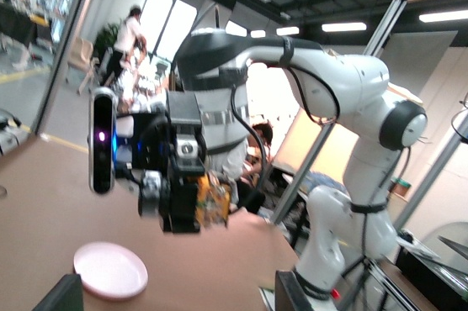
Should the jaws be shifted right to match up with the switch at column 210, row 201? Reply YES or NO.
YES
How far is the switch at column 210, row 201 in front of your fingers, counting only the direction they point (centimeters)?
I'd say 19.7 centimeters.
